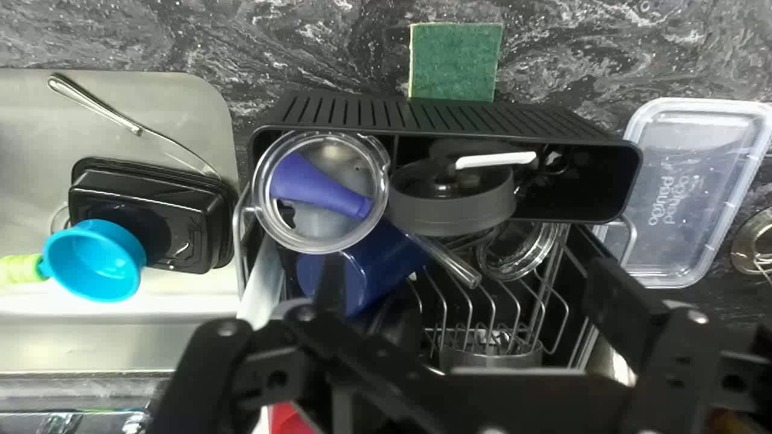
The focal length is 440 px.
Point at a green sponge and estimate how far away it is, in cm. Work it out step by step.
Position in the image: (454, 49)
Edge pixels: (410, 59), (497, 62)
Span in the image = √((497 - 410)² + (62 - 59)²) = 87 px
Real span ≈ 8.1 cm
Depth = focal length × real span / span in the image = 440 × 8.1 / 87 = 41.0 cm
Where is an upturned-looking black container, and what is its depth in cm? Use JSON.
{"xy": [582, 194], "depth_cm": 32.2}
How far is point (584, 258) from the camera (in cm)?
37.3
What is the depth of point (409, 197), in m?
0.26
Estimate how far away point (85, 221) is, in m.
0.56
